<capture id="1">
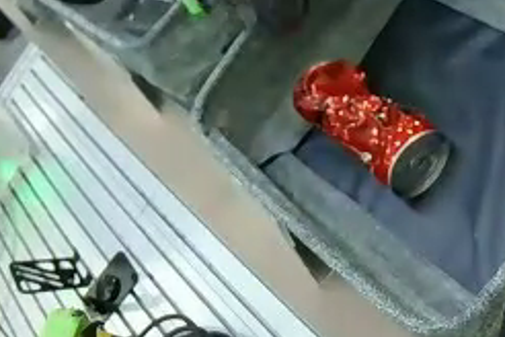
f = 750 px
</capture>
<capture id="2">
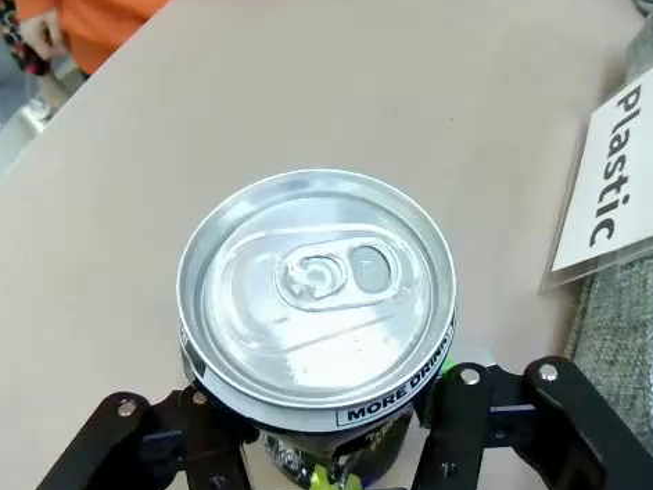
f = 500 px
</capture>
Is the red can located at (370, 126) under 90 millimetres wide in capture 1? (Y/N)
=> Y.
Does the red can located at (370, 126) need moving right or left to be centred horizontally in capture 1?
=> left
